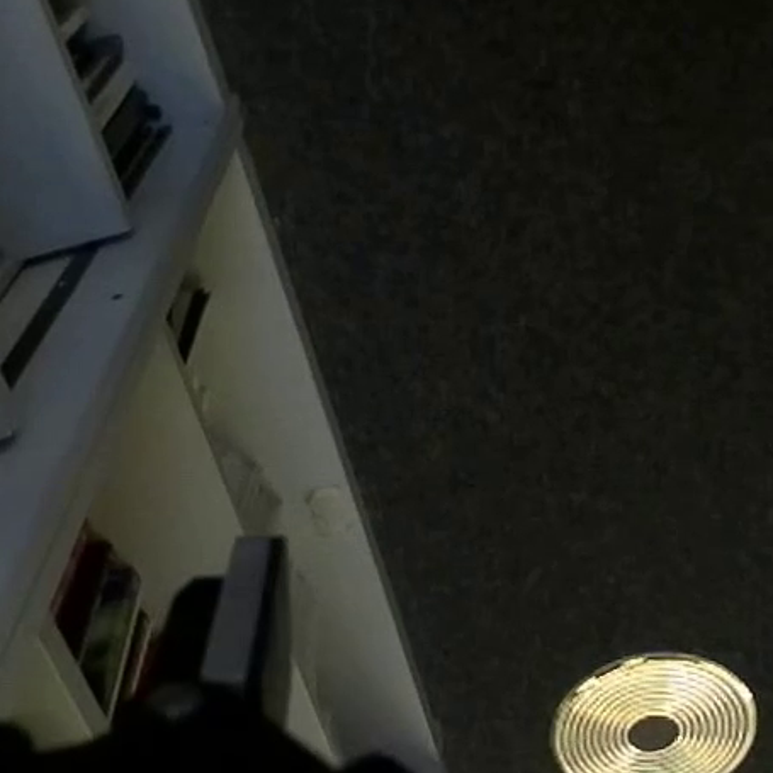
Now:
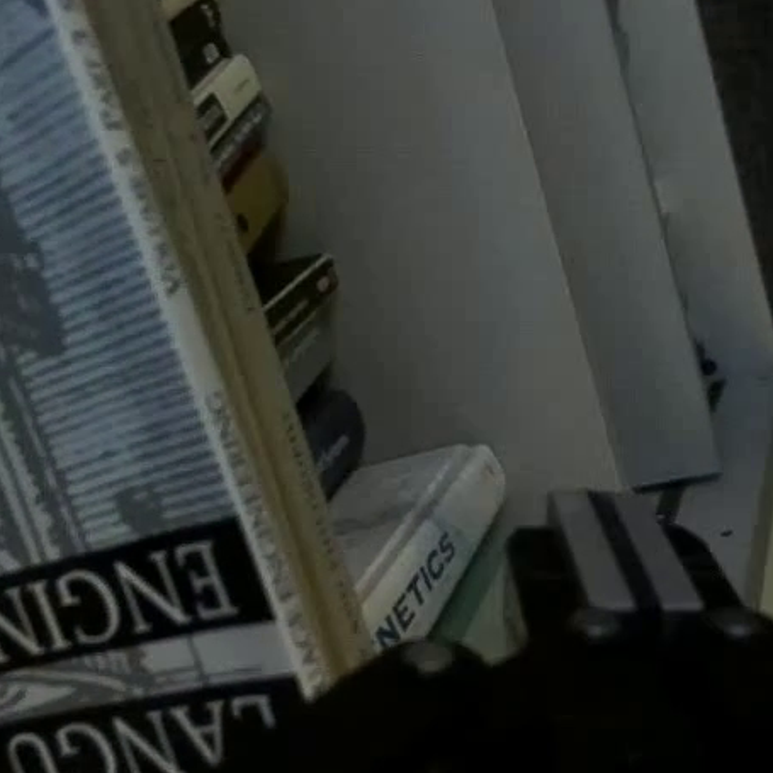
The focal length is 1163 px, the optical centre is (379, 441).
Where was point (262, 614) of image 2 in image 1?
out of view
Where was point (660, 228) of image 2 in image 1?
out of view
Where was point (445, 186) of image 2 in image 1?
out of view
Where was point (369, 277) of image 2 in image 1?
out of view
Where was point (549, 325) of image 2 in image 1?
out of view
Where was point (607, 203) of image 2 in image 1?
out of view
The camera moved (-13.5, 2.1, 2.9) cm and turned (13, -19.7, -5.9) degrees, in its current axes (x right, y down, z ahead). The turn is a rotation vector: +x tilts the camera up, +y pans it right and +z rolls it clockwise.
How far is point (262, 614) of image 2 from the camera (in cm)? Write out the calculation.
Match in image 1: out of view, so can't triangulate
Estimated depth ≈ 15.1 cm
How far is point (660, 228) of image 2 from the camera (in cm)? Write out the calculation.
Match in image 1: out of view, so can't triangulate
Estimated depth ≈ 88.8 cm
